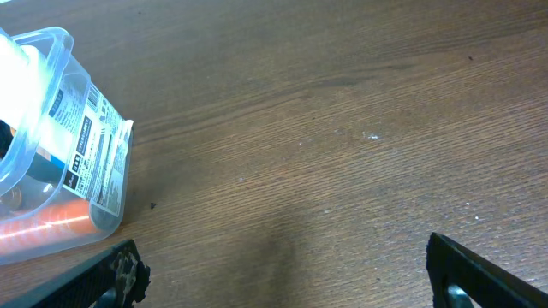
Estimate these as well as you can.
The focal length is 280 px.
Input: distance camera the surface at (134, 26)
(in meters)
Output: 0.369 m.
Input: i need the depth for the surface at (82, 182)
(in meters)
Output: 0.179 m.
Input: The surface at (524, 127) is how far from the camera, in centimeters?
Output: 20.3 cm.
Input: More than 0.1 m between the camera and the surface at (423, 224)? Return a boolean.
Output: True
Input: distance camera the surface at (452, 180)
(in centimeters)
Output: 19.1 cm.
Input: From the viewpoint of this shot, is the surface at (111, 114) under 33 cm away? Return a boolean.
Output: True
